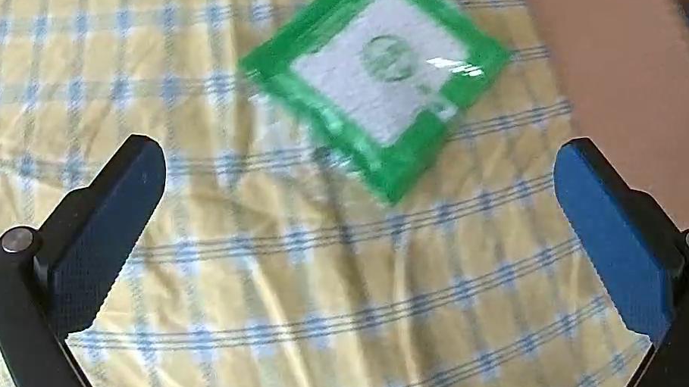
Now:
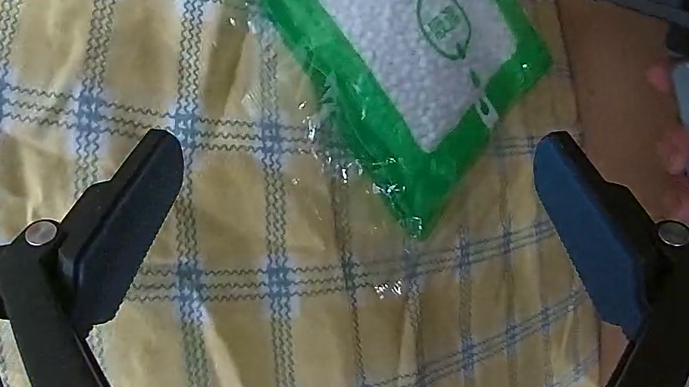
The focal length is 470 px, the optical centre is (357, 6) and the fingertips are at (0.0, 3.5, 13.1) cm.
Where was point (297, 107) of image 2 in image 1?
[294, 137]
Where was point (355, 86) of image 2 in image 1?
[325, 117]
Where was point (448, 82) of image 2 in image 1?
[398, 97]
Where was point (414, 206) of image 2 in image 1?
[381, 183]
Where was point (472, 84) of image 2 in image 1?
[422, 93]
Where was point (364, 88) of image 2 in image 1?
[331, 117]
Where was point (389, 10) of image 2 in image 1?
[343, 62]
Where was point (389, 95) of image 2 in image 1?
[350, 117]
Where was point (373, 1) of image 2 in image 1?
[330, 60]
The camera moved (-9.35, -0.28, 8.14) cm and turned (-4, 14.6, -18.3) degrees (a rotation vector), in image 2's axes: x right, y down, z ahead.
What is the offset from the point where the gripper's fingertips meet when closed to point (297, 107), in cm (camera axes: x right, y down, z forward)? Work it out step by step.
In image 1: (294, 137)
Lens distortion: small
Corrected for the turn = (294, 137) rotated by (4, -14.6, 18.3) degrees = (132, 64)
Parallax in x = 132 - 297 = -165 px
Pixels from centre = 132 - 357 = -225 px
Depth = (focal length * move right - pixels from centre * move ahead) / parallax = (470 * (-9.35) - (-225) * 8.14) / (-165) = (-4394.5 - (-1831.5)) / (-165) = -2563 / (-165) = 15.5 cm
Right of the camera = (x - centre x) * depth / focal length = (297 - 357) * 15.5 / 470 = -2.0 cm
Down from the camera = (y - centre y) * depth / focal length = (107 - 6) * 15.5 / 470 = 3.3 cm
From the fingertips = (right, down, depth) - fingertips = (-2.0, 3.3, 15.5) - (0.0, 3.5, 13.1) = (-2.0, -0.2, 2.4) cm
Between the fingers? no
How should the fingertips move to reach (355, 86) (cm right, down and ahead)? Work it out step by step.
In image 1: (325, 117)
Lens distortion: small
Corrected for the turn = (325, 117) rotated by (4, -14.6, 18.3) degrees = (173, 53)
Parallax in x = 173 - 355 = -182 px
Pixels from centre = 173 - 357 = -184 px
Depth = (focal length * move right - pixels from centre * move ahead) / parallax = (470 * (-9.35) - (-184) * 8.14) / (-182) = (-4394.5 - (-1497.76)) / (-182) = -2896.74 / (-182) = 15.9 cm
Right of the camera = (x - centre x) * depth / focal length = (355 - 357) * 15.9 / 470 = -0.1 cm
Down from the camera = (y - centre y) * depth / focal length = (86 - 6) * 15.9 / 470 = 2.7 cm
From the fingertips = (right, down, depth) - fingertips = (-0.1, 2.7, 15.9) - (0.0, 3.5, 13.1) = (-0.1, -0.8, 2.8) cm
Between the fingers? no
